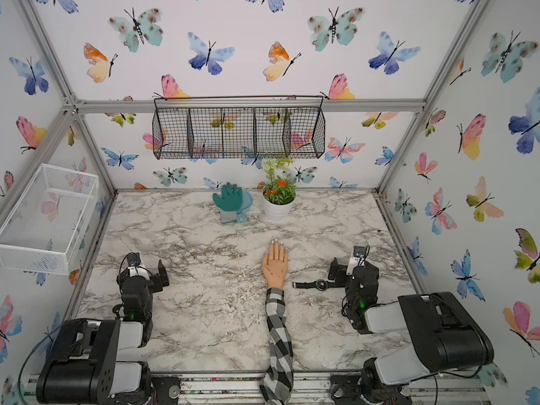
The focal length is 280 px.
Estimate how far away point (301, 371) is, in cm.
80.4
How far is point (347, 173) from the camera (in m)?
1.188
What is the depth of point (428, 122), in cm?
97.5
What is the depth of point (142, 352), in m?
0.827
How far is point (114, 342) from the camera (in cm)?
47.7
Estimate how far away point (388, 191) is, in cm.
123.1
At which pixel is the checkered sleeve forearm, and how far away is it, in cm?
(276, 383), 70.6 cm
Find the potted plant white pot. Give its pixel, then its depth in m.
(279, 196), 1.027 m
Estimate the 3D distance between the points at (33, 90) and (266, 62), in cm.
68.4
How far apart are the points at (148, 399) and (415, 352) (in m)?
0.632
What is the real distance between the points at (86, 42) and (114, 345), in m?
0.835
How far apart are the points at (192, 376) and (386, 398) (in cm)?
49.6
